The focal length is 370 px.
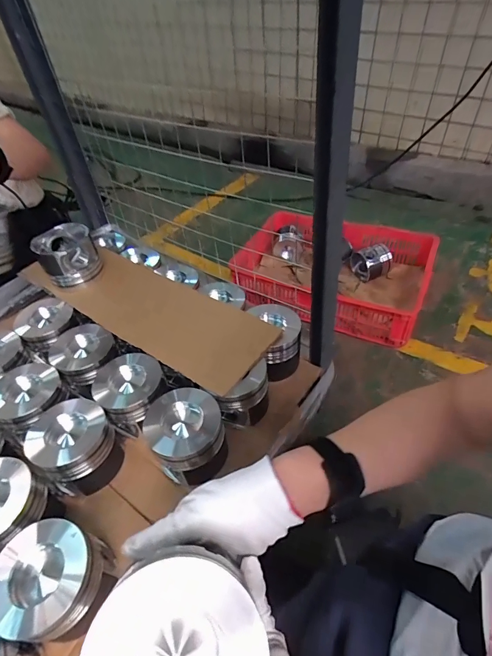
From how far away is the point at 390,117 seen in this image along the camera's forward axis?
1789mm

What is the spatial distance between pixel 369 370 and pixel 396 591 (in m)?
0.74

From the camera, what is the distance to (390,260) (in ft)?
4.31

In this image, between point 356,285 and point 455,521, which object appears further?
point 356,285

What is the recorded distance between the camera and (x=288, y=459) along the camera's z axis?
1.113 feet

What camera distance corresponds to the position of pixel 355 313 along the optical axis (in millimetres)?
1095

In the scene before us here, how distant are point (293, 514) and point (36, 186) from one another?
1035 millimetres

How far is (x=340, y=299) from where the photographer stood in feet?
3.47

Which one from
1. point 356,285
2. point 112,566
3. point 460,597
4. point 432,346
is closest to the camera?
point 460,597

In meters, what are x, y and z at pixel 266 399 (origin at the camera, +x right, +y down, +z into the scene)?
(0.035, 0.123, 0.634)

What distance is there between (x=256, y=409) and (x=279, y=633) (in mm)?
331

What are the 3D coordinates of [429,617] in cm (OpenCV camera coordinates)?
(15.7, 24.8, 31.6)

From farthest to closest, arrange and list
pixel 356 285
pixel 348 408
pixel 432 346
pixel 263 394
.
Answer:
1. pixel 356 285
2. pixel 432 346
3. pixel 348 408
4. pixel 263 394

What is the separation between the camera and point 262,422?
24.85 inches

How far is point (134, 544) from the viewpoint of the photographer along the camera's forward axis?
0.29 metres

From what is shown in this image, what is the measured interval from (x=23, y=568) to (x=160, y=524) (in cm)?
24.4

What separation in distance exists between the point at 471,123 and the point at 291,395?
1.76 m

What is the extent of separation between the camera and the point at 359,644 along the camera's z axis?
1.067 ft

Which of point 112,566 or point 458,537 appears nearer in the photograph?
point 458,537

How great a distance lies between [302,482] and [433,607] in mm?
150

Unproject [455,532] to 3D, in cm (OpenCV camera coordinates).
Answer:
(22.7, 22.1, 40.0)

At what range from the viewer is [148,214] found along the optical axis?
80.0cm

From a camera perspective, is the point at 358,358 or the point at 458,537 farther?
the point at 358,358
